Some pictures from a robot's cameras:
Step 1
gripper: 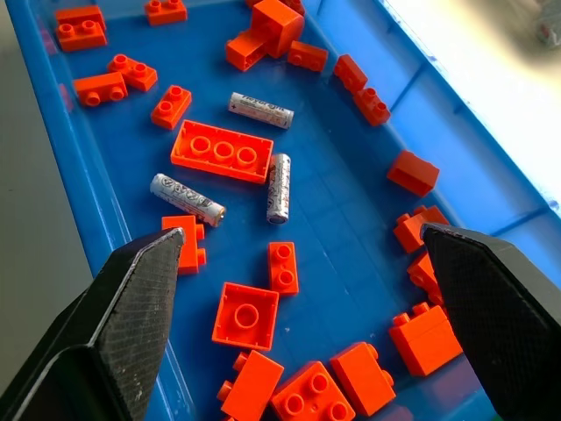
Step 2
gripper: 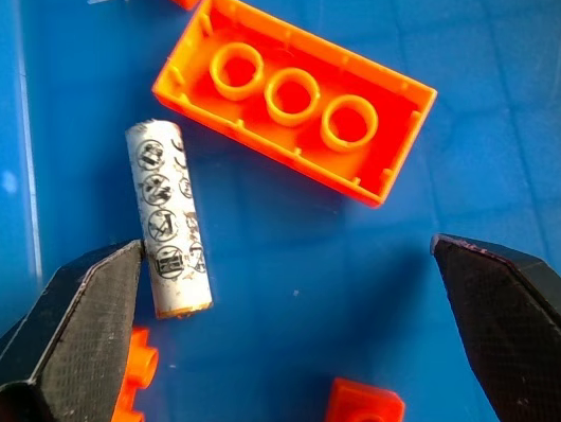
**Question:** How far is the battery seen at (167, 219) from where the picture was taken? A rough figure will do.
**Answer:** 10 cm

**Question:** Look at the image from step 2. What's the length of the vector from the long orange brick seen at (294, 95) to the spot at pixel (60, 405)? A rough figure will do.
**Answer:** 8 cm

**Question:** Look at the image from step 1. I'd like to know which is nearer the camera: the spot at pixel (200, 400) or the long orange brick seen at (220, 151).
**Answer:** The spot at pixel (200, 400)

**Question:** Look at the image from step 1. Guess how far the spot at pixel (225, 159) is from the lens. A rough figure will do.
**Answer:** 21 cm

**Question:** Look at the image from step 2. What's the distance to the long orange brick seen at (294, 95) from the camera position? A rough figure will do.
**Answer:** 10 cm

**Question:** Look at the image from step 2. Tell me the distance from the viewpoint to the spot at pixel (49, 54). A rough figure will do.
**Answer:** 11 cm

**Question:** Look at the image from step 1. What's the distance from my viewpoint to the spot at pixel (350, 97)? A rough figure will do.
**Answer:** 26 cm

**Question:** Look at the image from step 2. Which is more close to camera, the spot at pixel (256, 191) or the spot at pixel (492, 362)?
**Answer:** The spot at pixel (492, 362)

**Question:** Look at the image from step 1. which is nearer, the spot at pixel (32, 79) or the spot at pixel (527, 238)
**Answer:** The spot at pixel (32, 79)

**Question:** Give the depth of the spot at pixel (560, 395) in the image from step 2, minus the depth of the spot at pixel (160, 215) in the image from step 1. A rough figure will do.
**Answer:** -13 cm

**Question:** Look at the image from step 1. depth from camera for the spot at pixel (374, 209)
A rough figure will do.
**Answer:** 22 cm

